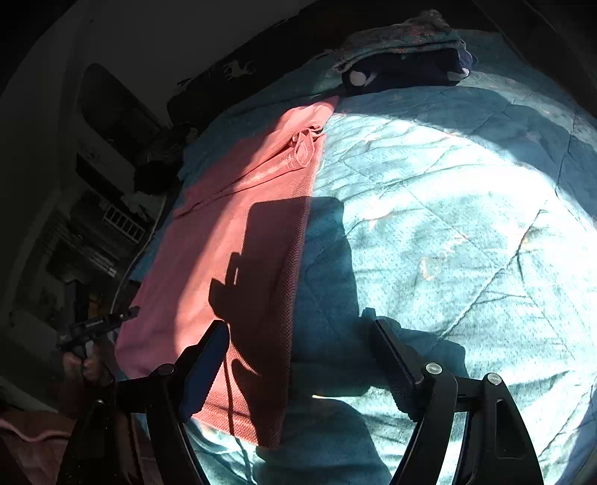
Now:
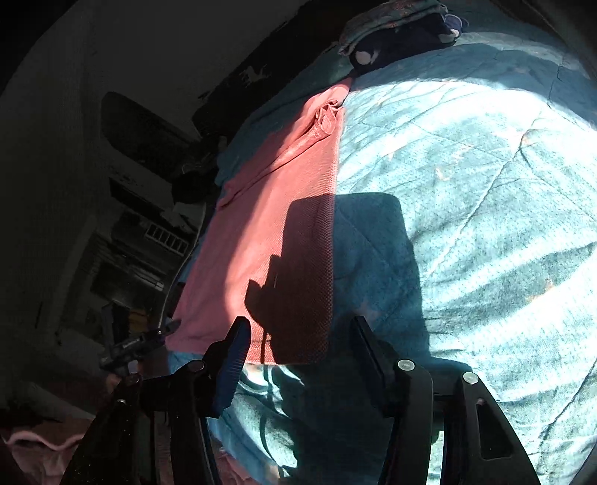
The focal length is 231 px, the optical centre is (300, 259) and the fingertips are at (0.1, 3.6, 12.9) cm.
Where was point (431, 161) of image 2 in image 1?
[417, 247]
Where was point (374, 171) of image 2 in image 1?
[350, 237]
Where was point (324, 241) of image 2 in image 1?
[285, 308]
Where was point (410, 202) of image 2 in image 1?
[385, 300]
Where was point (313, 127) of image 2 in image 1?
[287, 153]
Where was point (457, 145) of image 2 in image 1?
[450, 232]
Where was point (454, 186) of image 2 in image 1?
[436, 290]
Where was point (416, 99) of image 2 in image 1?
[412, 151]
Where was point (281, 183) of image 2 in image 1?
[242, 214]
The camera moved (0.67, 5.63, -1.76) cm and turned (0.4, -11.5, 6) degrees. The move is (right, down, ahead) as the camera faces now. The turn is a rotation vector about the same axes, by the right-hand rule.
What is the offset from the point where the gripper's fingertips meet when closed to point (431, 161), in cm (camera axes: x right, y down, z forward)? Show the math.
Same point in image 1: (417, 247)
Lens distortion: too large to triangulate
Depth ≈ 14.0 cm
Right of the camera ≈ 9.7 cm
Down from the camera ≈ -7.2 cm
Offset = (right, down, depth) - fingertips = (9.7, -7.2, 14.0) - (0.1, 3.6, 12.9) = (9.6, -10.8, 1.1) cm
Would the fingertips close on that exact spot? no
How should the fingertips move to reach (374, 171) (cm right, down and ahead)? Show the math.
Same point in image 1: (350, 237)
Lens distortion: too large to triangulate
Depth ≈ 18.0 cm
Right of the camera ≈ 6.4 cm
Down from the camera ≈ -7.5 cm
Offset = (right, down, depth) - fingertips = (6.4, -7.5, 18.0) - (0.1, 3.6, 12.9) = (6.3, -11.1, 5.1) cm
Would the fingertips close on that exact spot? no
